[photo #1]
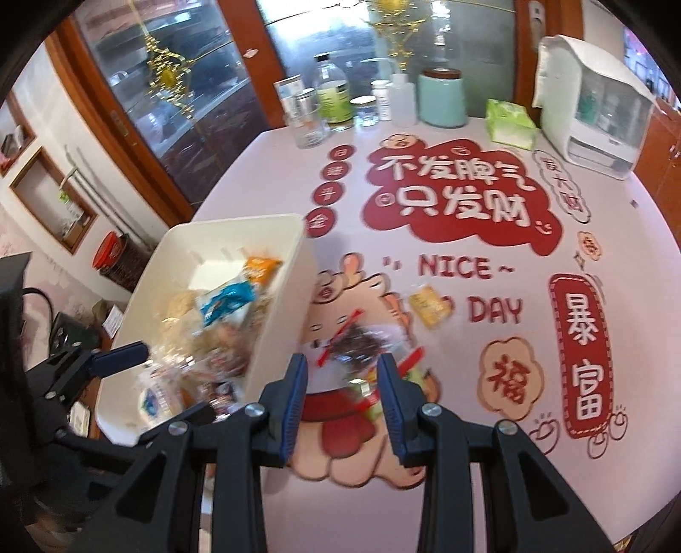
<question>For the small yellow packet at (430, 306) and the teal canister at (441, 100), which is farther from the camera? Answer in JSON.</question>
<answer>{"value": "teal canister"}</answer>
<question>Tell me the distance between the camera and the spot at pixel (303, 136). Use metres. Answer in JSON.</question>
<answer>{"value_m": 0.487}</answer>
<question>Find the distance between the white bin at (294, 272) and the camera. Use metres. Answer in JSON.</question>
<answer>{"value_m": 0.243}</answer>
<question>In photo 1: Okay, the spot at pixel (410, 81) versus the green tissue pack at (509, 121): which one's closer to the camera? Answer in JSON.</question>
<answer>{"value": "green tissue pack at (509, 121)"}</answer>
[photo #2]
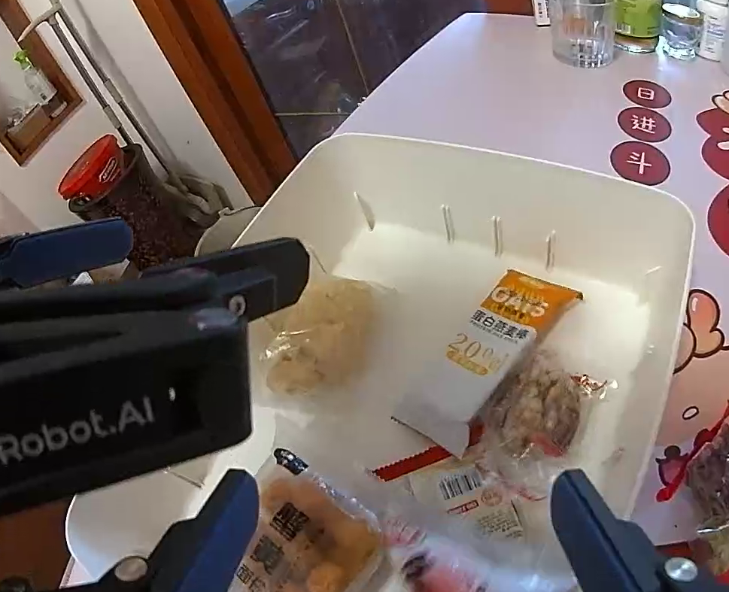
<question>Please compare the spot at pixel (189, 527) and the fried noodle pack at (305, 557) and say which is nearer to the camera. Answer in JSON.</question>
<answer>{"value": "spot at pixel (189, 527)"}</answer>
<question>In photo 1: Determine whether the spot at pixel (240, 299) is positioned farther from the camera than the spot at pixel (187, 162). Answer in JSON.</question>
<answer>{"value": false}</answer>
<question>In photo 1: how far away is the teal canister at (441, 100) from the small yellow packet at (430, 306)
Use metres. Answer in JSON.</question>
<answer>{"value_m": 0.450}</answer>
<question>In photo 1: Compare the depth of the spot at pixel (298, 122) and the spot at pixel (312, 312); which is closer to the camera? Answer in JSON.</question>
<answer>{"value": "spot at pixel (312, 312)"}</answer>
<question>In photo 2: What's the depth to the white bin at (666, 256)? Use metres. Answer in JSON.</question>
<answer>{"value_m": 0.216}</answer>
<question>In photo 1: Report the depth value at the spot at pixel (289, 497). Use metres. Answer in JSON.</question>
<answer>{"value_m": 0.201}</answer>
